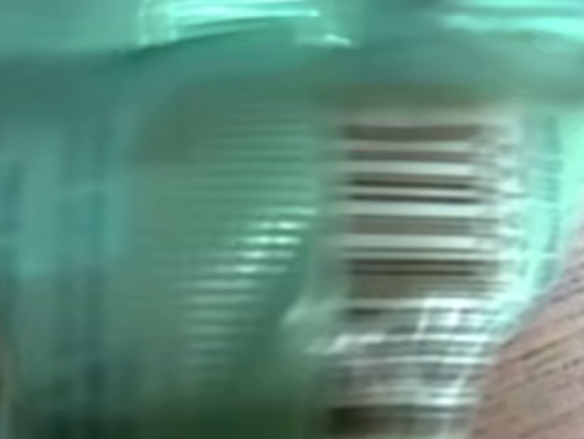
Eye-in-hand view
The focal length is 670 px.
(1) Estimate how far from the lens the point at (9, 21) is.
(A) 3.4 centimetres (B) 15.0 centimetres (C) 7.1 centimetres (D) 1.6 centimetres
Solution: C
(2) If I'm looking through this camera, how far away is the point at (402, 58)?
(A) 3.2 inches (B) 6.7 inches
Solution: A
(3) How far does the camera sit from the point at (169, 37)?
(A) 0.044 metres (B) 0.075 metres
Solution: B
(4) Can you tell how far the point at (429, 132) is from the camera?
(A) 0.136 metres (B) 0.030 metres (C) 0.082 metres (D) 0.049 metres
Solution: C
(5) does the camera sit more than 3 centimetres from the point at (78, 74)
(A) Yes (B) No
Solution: A
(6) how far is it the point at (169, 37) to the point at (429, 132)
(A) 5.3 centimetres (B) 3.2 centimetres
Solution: B
